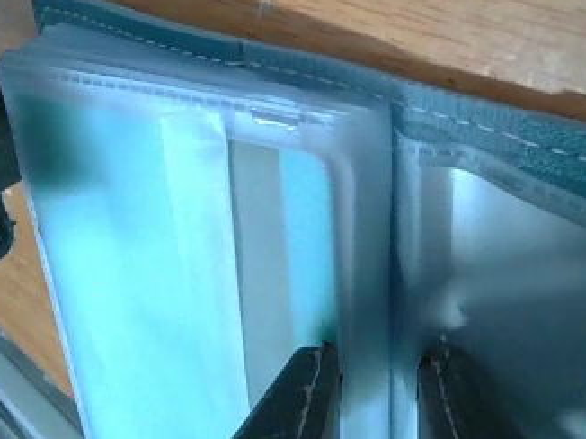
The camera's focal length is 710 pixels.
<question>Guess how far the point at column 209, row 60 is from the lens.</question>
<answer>4.0 in</answer>
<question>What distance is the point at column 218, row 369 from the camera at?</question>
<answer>4.5 in</answer>
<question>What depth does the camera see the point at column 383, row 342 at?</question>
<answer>3.8 in</answer>
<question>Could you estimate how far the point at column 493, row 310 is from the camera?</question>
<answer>3.3 in</answer>
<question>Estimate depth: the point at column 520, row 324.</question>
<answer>3.3 in</answer>
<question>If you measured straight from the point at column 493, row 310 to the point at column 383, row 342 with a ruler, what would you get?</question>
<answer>0.7 in</answer>
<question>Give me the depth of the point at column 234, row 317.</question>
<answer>4.2 in</answer>
